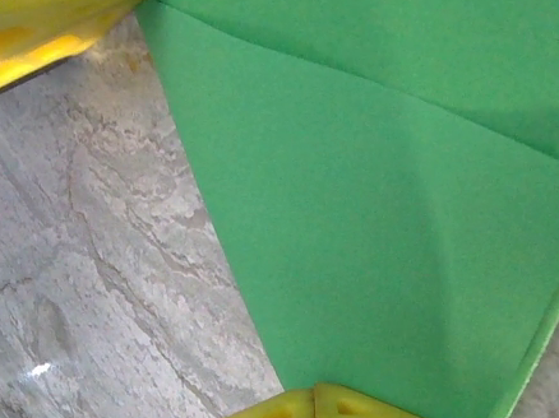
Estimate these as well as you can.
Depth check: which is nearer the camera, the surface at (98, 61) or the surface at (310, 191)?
the surface at (310, 191)
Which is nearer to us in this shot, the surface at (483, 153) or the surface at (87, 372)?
the surface at (483, 153)
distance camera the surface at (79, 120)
about 132 millimetres
